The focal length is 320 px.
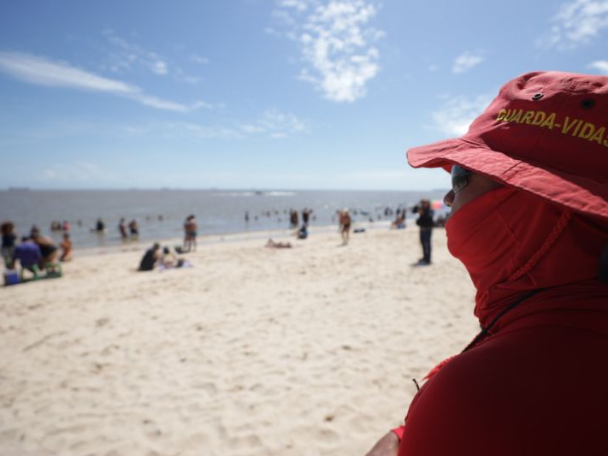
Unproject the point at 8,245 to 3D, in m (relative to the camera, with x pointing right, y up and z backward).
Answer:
(-12.78, -0.75, -13.77)

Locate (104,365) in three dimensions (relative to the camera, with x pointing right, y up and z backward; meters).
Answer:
(-3.06, -2.12, -4.88)

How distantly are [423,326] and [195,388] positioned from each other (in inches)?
153

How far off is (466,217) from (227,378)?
165 inches

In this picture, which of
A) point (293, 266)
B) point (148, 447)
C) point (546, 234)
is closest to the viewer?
point (546, 234)

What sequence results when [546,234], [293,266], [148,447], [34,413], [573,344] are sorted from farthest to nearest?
1. [293,266]
2. [34,413]
3. [148,447]
4. [546,234]
5. [573,344]

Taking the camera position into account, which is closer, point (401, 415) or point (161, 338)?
point (401, 415)

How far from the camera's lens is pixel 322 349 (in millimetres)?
5029

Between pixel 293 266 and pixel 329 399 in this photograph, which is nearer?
pixel 329 399

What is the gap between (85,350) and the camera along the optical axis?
5.43m

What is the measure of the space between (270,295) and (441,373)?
24.5 feet

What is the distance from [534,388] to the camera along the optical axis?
2.11ft

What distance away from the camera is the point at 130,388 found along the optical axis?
4.24m

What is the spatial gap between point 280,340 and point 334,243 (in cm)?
1241

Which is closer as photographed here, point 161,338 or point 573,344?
point 573,344

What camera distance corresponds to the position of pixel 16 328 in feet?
21.7

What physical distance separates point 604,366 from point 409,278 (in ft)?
28.5

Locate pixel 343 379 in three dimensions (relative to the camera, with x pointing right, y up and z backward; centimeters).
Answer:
(52, -200, -418)

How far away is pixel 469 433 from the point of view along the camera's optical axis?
666mm

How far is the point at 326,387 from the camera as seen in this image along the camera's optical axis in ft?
13.2

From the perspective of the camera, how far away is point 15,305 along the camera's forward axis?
8255mm

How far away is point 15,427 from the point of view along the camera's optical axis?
362 centimetres

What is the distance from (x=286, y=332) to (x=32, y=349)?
4462mm
